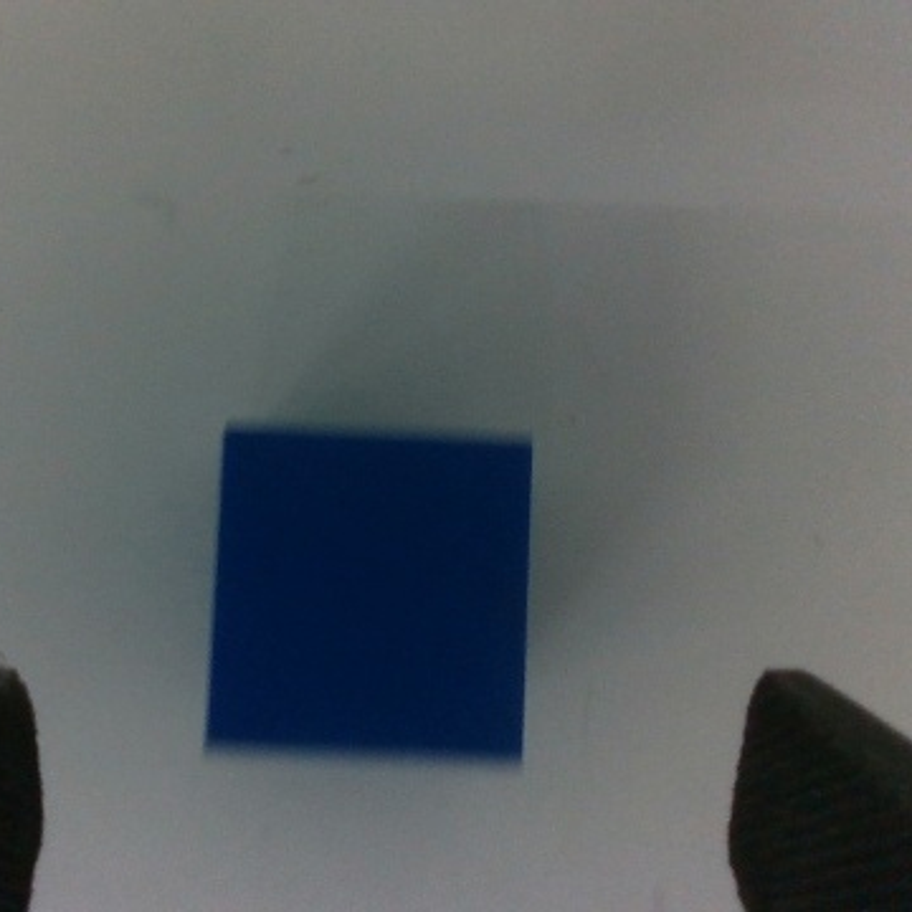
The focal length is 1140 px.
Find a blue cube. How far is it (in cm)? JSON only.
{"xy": [371, 523], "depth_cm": 17.8}
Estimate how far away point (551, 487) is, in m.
0.229
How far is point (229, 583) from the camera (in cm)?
17.7
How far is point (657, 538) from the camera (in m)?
0.229
